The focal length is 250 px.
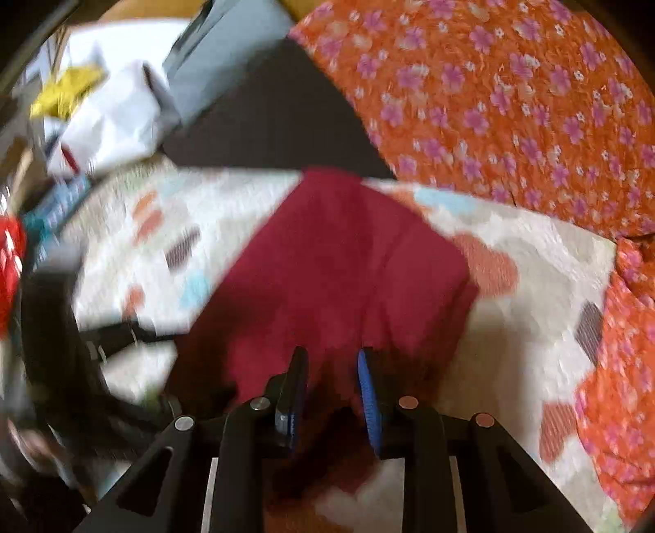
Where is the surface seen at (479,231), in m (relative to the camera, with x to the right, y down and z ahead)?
(0.179, -0.069, 0.257)

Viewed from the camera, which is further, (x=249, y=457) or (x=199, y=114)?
(x=199, y=114)

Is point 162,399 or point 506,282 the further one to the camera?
point 506,282

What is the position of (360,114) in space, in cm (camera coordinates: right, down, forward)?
(4.4, -24.8, 29.4)

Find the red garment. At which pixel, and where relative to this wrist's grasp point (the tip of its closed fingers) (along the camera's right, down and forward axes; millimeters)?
(339, 267), offset (7, -54, 66)

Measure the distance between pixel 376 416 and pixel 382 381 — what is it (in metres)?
0.016

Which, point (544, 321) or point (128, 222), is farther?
point (128, 222)

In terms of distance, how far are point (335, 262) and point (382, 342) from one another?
0.072 meters

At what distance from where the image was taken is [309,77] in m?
0.268

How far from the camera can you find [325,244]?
0.204 meters

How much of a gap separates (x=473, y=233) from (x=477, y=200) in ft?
0.251

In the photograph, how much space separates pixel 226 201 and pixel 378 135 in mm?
260

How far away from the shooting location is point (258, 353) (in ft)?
0.540

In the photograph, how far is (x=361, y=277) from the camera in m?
0.190

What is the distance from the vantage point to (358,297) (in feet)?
0.601

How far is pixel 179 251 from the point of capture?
335 mm

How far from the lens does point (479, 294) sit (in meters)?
0.213

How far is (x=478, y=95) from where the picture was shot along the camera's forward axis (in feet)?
0.637
